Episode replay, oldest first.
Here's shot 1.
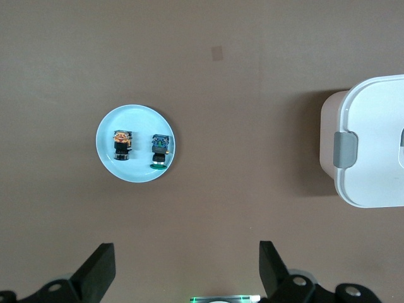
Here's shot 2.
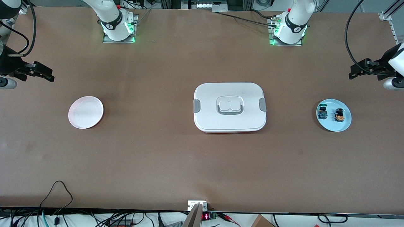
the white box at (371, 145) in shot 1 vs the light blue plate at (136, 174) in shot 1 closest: the white box
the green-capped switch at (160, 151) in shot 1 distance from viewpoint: 21.9 in
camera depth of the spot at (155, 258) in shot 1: 25.8 in
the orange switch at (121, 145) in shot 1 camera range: 21.8 in
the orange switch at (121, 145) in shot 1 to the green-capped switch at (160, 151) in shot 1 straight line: 3.5 in
